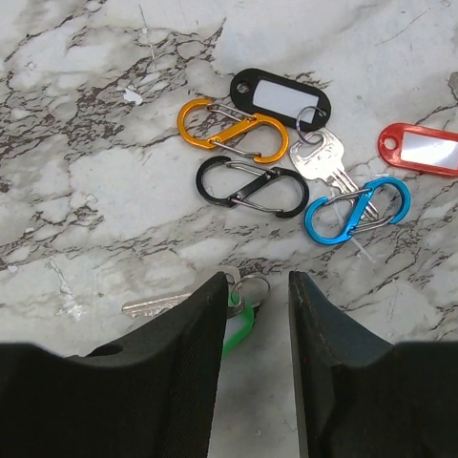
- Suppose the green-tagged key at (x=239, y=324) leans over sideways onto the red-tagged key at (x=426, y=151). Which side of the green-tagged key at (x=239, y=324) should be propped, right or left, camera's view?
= right
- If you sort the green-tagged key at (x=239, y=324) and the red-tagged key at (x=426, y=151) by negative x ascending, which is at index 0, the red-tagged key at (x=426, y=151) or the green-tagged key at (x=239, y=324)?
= the red-tagged key
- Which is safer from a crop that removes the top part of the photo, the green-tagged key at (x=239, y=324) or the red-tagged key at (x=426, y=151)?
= the green-tagged key
